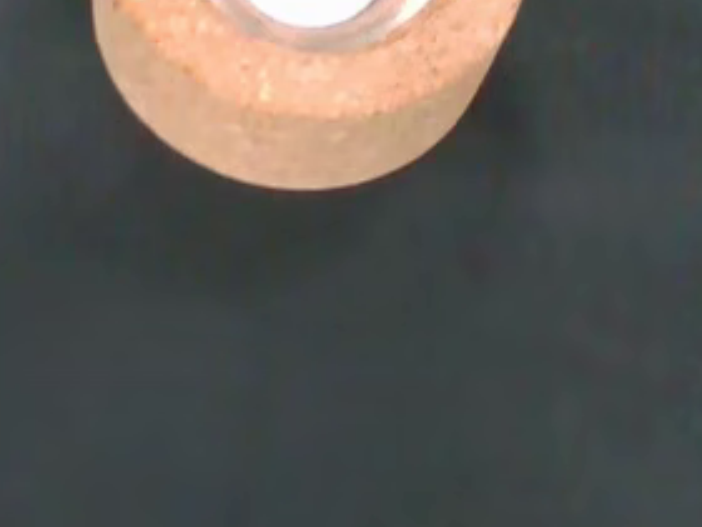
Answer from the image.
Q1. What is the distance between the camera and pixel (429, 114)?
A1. I'd estimate 27.4 cm.

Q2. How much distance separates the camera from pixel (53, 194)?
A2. 27.7 cm or so.

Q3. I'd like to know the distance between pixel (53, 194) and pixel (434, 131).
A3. Estimated: 7.1 cm.

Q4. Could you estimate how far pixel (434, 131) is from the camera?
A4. About 28.6 cm from the camera.

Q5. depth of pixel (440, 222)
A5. 28.9 cm or so.

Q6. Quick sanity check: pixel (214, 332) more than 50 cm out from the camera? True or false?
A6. false

